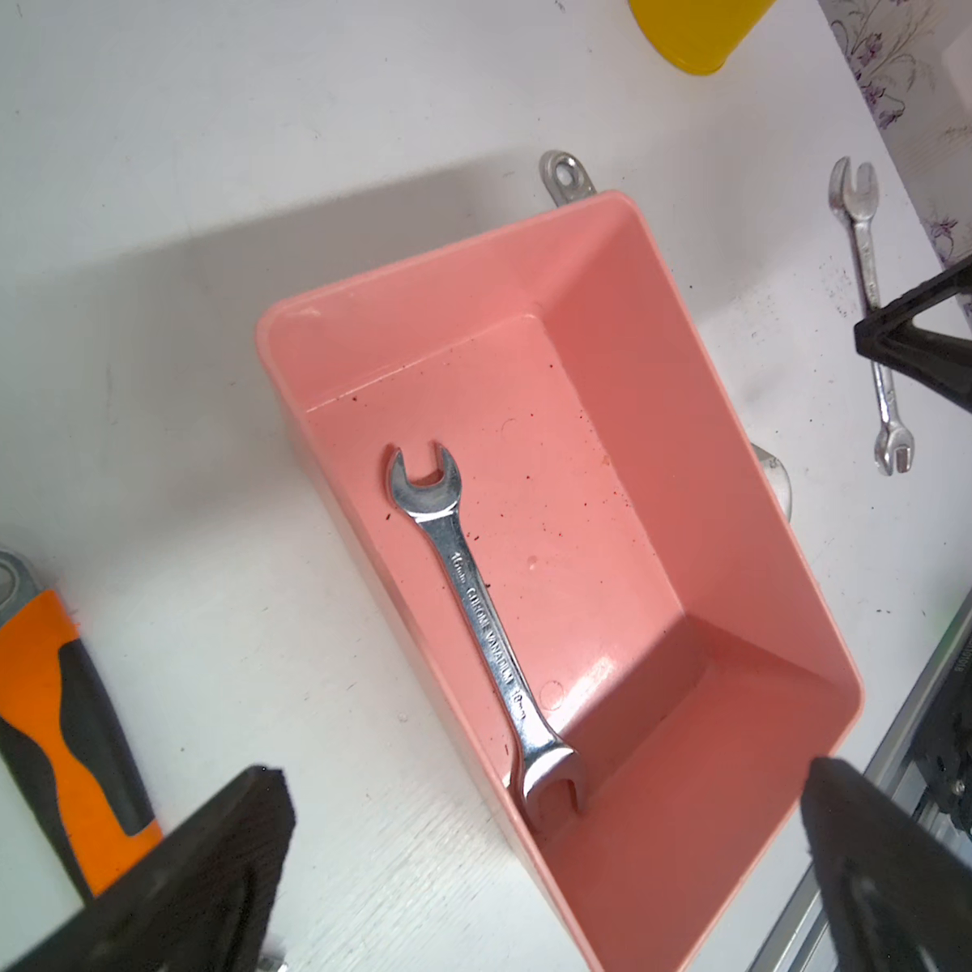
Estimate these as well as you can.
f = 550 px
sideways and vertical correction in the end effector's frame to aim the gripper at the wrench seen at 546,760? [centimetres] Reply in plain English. The in-plane displacement from the gripper axis to the wrench seen at 546,760 amounts to 0.2 centimetres left and 13.3 centimetres down.
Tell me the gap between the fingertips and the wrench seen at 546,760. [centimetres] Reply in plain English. Straight-line range from the fingertips to the wrench seen at 546,760: 17.1 centimetres.
